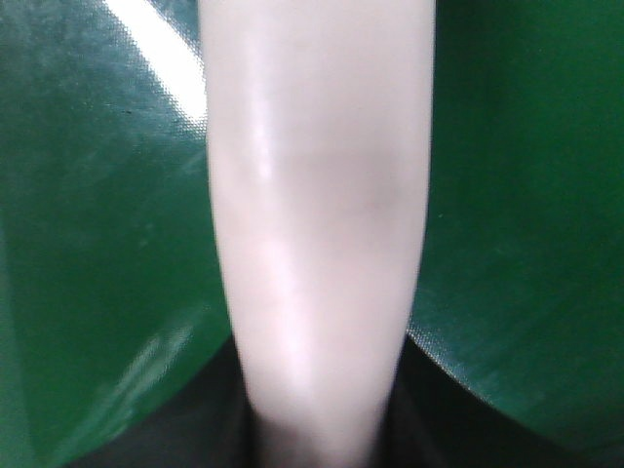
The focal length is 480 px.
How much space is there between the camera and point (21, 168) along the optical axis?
0.590 ft

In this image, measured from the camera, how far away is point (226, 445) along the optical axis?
2.48 inches

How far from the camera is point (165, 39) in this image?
16.4 cm

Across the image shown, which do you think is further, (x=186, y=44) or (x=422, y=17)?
(x=186, y=44)

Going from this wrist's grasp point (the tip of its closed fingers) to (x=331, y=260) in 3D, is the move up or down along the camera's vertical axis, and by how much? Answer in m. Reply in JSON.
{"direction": "up", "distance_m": 0.023}

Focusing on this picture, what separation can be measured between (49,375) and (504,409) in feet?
0.620

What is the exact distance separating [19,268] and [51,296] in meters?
0.016

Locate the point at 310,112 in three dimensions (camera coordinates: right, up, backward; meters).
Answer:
(0.000, 0.017, -0.078)

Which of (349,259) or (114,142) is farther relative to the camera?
(114,142)

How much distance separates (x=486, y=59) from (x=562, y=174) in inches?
1.91

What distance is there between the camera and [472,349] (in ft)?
0.630

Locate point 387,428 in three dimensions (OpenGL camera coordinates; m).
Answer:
(0.010, -0.029, -0.067)

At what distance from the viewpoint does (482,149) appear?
0.558ft

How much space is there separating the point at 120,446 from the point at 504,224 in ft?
0.493

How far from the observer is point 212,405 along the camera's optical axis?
0.242 ft

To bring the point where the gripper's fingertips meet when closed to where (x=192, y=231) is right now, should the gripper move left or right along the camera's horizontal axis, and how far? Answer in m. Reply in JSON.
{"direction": "left", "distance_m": 0.046}

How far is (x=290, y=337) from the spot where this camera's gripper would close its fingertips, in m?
0.037

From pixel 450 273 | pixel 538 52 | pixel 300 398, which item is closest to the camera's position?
pixel 300 398

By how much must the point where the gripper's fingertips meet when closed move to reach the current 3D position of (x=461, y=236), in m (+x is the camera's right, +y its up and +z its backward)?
(0.055, 0.023, -0.059)

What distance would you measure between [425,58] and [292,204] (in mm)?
34

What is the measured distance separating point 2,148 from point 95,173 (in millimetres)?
35

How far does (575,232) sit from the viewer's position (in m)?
0.177

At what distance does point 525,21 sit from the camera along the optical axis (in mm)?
159

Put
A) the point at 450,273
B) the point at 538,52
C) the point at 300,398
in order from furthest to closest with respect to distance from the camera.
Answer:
the point at 450,273
the point at 538,52
the point at 300,398

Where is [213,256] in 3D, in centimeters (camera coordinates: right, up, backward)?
(-3.9, -1.5, -18.6)

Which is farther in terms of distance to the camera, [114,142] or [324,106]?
[114,142]

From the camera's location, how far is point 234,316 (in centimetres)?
9.0
